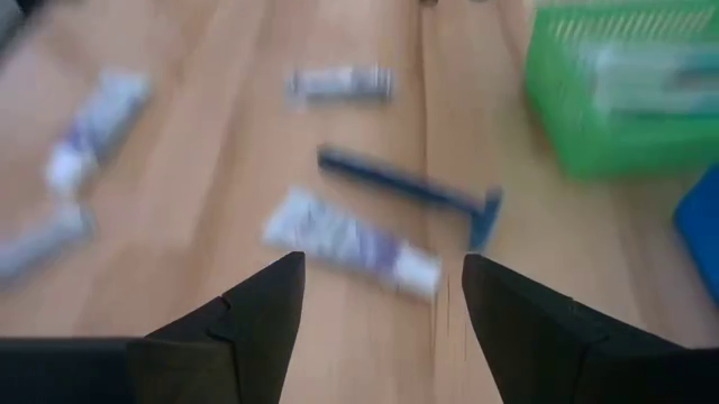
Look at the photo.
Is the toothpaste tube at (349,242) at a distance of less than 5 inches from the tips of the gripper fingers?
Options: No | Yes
Yes
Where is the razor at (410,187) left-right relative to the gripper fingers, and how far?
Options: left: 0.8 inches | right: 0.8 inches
right: 0.8 inches
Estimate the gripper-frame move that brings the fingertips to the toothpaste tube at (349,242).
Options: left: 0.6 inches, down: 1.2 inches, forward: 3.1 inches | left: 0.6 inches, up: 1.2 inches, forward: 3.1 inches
left: 0.6 inches, down: 1.2 inches, forward: 3.1 inches
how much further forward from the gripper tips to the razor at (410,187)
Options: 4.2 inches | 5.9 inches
4.2 inches
